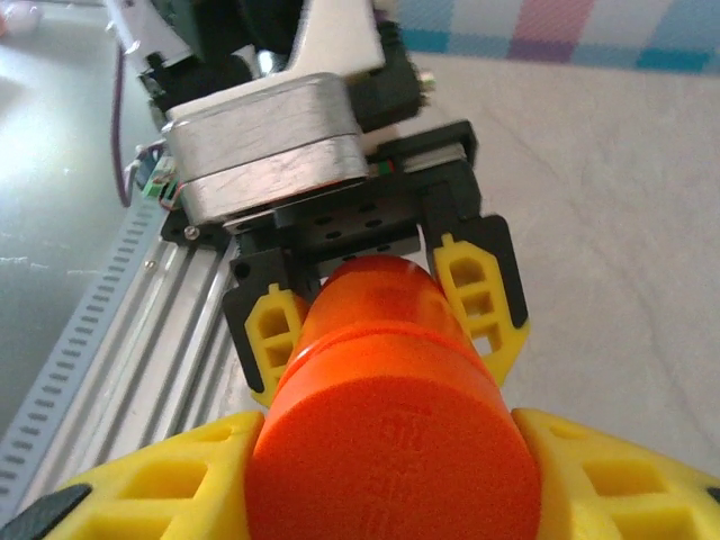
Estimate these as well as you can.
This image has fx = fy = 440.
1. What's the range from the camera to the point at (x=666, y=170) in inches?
Approximately 18.4 inches.
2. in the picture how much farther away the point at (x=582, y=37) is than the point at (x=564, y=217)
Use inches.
Approximately 6.1 inches.
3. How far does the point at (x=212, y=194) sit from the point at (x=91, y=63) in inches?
Approximately 25.6 inches.
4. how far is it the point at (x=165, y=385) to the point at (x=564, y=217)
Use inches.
Approximately 15.9 inches.
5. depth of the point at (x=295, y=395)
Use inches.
Approximately 2.8 inches.
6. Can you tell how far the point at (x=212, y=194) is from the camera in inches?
Approximately 3.7 inches.
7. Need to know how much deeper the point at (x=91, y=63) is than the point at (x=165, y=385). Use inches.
Approximately 8.7 inches.
